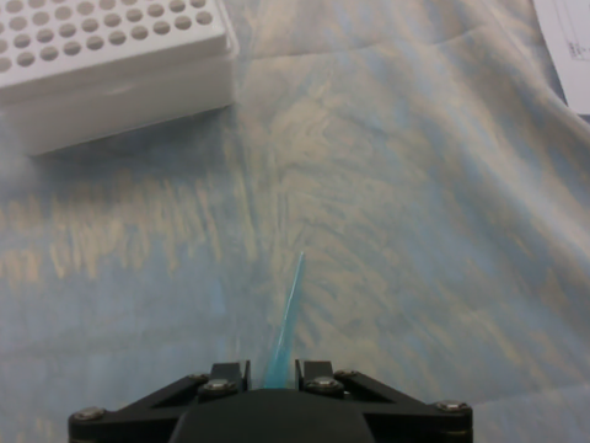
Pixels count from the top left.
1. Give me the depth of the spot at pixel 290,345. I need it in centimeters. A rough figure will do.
Somewhere near 27 centimeters.
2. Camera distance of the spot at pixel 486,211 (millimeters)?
305 millimeters.
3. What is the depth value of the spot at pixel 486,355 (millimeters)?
Roughly 279 millimeters from the viewpoint.
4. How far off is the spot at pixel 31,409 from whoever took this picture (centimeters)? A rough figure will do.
25 centimeters from the camera.
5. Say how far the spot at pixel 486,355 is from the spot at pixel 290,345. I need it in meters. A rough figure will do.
It comes to 0.10 meters.
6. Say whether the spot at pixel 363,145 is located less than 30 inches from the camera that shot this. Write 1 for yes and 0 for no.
1
